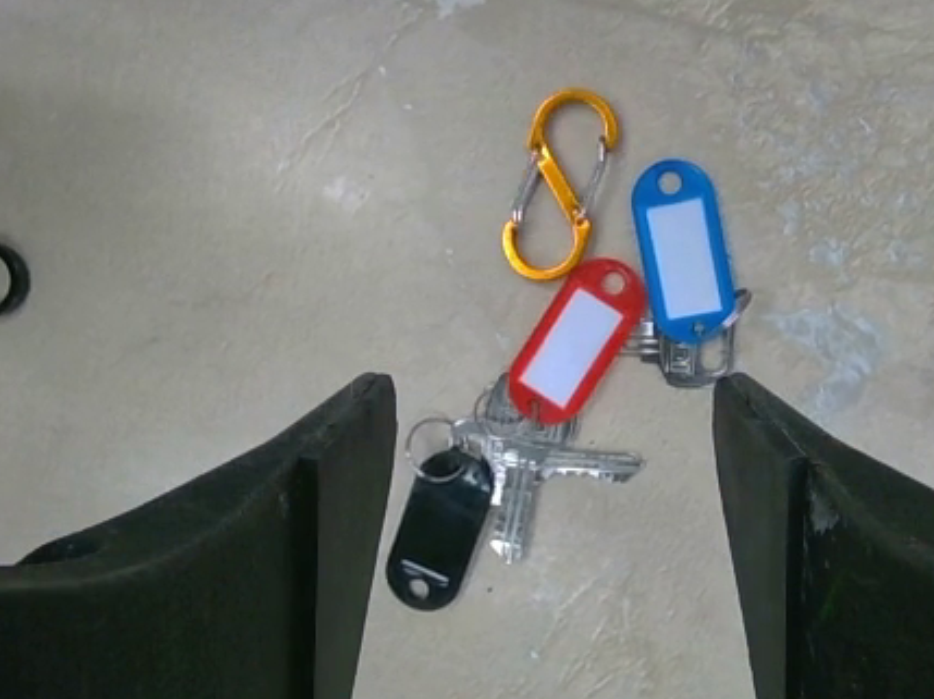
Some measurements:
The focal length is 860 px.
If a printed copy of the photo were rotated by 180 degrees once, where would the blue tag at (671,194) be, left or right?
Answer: left
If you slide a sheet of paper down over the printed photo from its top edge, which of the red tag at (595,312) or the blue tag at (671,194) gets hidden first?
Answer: the blue tag
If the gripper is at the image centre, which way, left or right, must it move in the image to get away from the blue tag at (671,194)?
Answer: left
